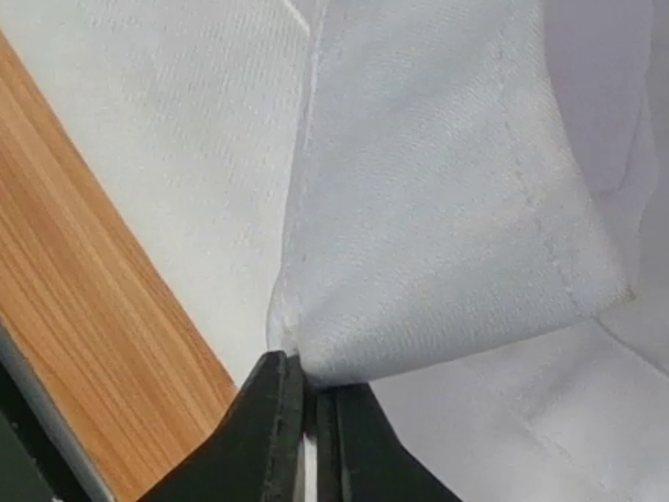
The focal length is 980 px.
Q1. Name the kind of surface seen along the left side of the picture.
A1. A brown wood-grain surface

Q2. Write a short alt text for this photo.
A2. A dark gripper pinches a piece of white stitched fabric beside a wood-grain edge.

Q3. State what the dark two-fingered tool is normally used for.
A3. Gripping and holding things

Q4. depth from camera for the spot at [339, 366]
Report lengths in millimeters. Number only.
A4. 131

Q5. What's the distance to the point at [455, 163] from the camera position, in millimeters? Number only.
A5. 122

